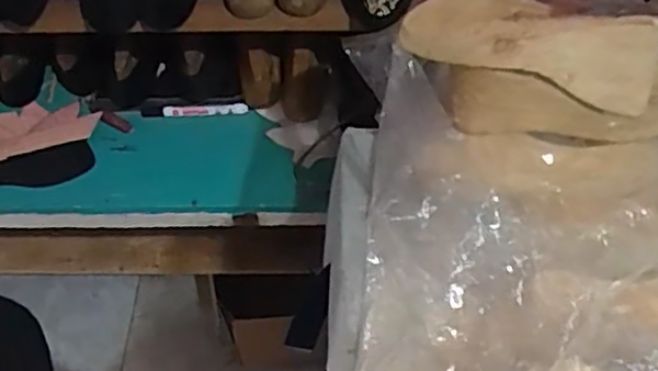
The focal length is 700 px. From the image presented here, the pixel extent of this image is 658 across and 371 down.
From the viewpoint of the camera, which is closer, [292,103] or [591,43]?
[591,43]

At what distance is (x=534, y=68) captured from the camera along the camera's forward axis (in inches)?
22.41

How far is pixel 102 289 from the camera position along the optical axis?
4.965 ft

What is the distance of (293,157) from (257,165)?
1.96 inches

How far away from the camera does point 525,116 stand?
24.69 inches

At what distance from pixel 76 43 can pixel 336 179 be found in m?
0.429

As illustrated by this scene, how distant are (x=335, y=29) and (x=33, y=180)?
442 millimetres

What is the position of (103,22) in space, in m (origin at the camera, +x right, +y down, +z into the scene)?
(-0.262, -0.189, 0.804)

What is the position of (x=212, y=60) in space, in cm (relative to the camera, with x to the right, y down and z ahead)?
(-16.2, -17.2, 96.5)

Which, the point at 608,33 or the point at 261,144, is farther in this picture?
the point at 261,144

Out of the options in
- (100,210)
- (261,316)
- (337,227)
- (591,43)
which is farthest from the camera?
(261,316)

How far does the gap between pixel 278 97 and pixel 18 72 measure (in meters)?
0.376

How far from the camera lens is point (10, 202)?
2.921 feet

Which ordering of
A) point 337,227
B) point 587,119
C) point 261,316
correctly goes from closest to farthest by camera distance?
point 587,119
point 337,227
point 261,316

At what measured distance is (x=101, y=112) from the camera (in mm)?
974

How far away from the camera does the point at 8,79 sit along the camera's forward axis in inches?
38.83

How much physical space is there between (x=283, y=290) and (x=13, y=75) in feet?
1.963

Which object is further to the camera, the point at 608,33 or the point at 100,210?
the point at 100,210

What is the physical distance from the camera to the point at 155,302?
148.4 centimetres

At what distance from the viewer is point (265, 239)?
131.1 centimetres

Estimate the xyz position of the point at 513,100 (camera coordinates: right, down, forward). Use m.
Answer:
(0.156, -0.072, 0.610)

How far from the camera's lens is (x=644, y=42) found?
0.572 meters

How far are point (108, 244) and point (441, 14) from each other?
0.933m
